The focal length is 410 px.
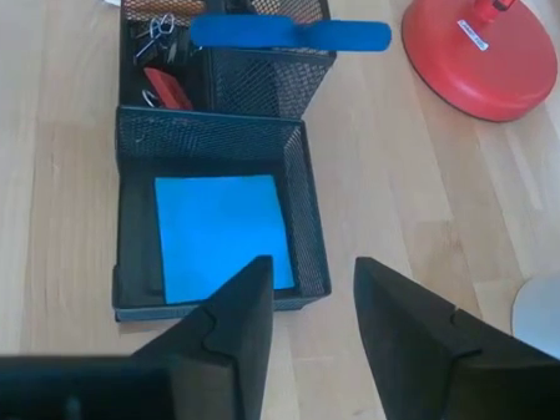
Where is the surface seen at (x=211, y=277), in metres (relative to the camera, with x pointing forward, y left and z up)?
(0.237, 0.040, -0.039)

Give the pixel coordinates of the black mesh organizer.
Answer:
(215, 177)

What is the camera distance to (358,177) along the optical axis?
30.0 cm

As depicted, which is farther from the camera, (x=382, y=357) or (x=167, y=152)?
(x=167, y=152)

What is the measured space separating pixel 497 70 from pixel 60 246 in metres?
0.360

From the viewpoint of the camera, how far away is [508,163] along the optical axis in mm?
346

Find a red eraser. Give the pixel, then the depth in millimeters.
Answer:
(167, 86), 259 millimeters

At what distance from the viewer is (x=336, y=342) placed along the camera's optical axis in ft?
0.818

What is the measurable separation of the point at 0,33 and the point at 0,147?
85mm

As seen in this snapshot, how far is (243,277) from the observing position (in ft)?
0.294

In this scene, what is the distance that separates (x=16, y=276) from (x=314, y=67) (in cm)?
19.1

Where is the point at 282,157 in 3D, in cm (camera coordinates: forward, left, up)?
(26.3, -0.2, 3.4)

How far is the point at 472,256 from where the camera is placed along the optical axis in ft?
0.987

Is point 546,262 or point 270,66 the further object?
point 546,262

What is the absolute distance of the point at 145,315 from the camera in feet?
0.700

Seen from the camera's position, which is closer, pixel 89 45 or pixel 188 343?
pixel 188 343

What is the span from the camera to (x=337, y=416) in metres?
0.233

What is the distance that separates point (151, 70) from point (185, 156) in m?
0.062

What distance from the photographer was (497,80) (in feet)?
1.123
